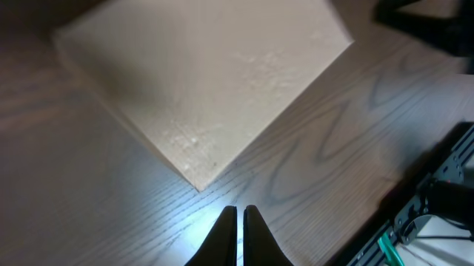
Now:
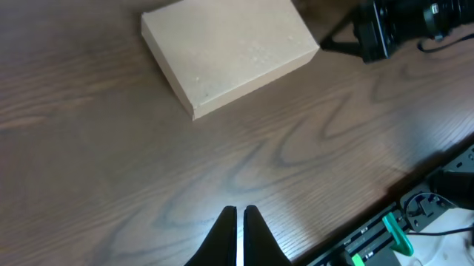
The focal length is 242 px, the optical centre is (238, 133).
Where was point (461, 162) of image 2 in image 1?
[447, 166]
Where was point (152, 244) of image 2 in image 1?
out of view
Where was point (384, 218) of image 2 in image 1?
[379, 240]
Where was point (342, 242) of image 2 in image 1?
out of view
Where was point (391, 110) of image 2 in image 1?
[388, 114]
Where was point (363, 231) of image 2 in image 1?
[359, 257]
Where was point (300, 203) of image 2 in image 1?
[295, 241]
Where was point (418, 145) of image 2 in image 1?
[409, 149]
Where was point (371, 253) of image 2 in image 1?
out of view
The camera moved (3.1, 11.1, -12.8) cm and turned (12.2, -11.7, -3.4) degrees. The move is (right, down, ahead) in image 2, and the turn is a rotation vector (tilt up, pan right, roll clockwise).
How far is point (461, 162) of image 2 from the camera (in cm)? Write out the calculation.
Same point in image 1: (447, 166)
Lens distortion: small
With the camera's turn undone = (447, 166) rotated by (-12.2, 11.7, 3.4) degrees = (570, 256)
Parallax in x = 570 - 461 = 109 px
Pixels from centre = 570 - 238 = 332 px
Depth = (focal length · move right - pixels from centre · move ahead) / parallax = (242 · 3.1 - 332 · (-12.8)) / 109 = (750.2 - (-4249.6)) / 109 = 4999.8 / 109 = 45.9 cm
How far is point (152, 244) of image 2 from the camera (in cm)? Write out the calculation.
Same point in image 1: out of view, so can't triangulate
Depth by eye ≈ 35.8 cm
